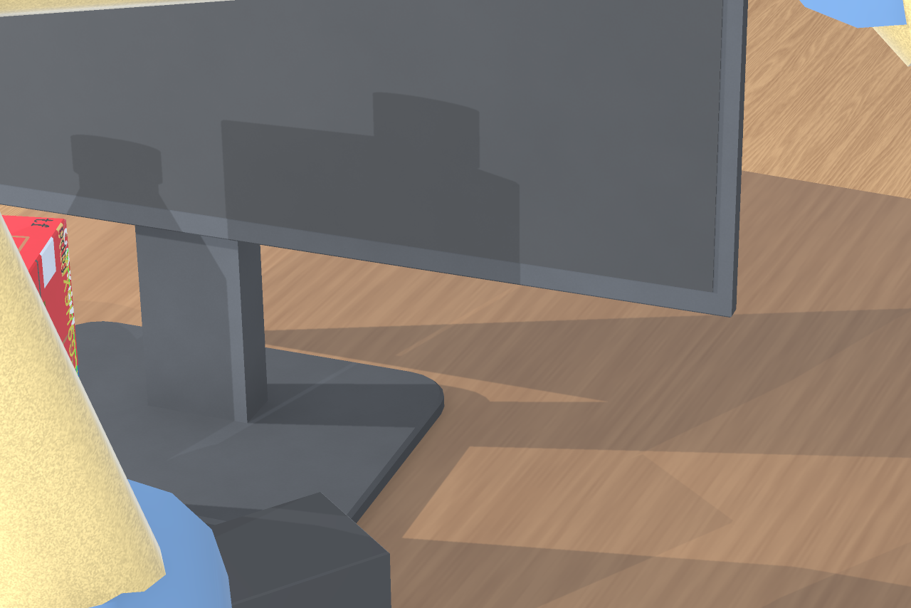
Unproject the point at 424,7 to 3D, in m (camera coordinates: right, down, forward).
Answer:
(-0.014, -0.131, 1.209)

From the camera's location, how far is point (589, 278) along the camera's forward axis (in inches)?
48.78

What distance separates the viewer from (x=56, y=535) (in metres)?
0.876

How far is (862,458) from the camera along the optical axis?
4.387ft

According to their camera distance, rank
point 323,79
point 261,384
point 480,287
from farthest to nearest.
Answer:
point 480,287, point 261,384, point 323,79

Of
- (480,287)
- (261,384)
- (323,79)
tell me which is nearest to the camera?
(323,79)

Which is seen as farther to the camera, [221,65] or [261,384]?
[261,384]

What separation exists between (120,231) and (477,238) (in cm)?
38.9

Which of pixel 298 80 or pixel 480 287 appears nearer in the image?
pixel 298 80

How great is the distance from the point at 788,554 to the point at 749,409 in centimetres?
13.9

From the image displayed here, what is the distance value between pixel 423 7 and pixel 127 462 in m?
0.278

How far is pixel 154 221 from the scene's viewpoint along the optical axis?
1.311 meters

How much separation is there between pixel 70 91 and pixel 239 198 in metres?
0.096

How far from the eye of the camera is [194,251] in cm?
132.2

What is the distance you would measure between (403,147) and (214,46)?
10.0 cm

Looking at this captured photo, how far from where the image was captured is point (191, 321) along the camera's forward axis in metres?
1.341

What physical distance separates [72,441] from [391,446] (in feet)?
1.532

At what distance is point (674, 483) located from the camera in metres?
1.318

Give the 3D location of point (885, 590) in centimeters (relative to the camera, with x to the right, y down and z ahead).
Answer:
(19.4, 12.9, 123.1)

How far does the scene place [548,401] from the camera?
4.571 feet

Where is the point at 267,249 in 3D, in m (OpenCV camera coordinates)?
(-0.107, -0.031, 1.558)

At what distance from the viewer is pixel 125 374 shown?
1.404 m

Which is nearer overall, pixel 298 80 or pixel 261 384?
pixel 298 80
